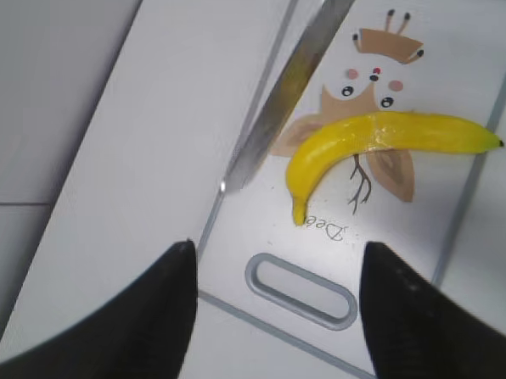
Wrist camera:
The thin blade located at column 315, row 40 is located 34.0 cm from the end effector's fingertips.
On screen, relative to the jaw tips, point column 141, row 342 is lower.
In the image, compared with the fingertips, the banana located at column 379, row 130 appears higher.
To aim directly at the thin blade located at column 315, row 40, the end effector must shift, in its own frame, up.
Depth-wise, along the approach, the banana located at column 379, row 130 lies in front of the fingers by 24.5 cm.
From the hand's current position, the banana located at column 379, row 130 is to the right.
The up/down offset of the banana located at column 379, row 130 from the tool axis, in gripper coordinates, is 2.7 cm down.
